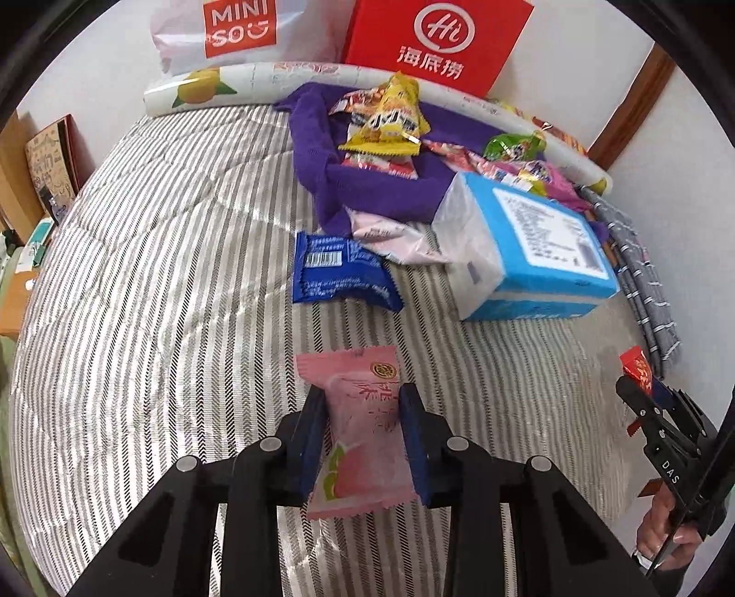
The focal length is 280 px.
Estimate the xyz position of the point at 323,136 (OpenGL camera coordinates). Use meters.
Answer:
(-0.032, 0.149, -0.194)

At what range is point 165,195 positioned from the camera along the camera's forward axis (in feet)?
0.569

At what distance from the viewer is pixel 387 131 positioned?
18.1cm

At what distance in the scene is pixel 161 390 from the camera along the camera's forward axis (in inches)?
4.61

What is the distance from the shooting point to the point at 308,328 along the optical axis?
0.504ft

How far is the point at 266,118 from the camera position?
250 millimetres

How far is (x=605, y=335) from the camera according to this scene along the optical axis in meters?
0.223

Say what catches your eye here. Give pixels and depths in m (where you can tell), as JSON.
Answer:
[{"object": "striped bedcover", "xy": [160, 276], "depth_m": 0.145}, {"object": "pink snack packet", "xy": [362, 427]}]

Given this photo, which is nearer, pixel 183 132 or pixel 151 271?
pixel 151 271

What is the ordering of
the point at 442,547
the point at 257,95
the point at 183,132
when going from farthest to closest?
the point at 257,95 → the point at 183,132 → the point at 442,547

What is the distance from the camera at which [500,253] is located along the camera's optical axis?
0.449ft

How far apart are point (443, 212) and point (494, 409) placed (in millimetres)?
140

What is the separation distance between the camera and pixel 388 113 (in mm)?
176

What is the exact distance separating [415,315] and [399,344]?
24mm

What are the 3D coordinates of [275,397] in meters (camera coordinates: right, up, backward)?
(-0.043, -0.039, -0.133)

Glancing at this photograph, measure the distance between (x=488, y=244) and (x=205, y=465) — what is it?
0.545 feet

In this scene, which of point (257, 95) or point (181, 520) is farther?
point (257, 95)

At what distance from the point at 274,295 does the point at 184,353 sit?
0.062 metres
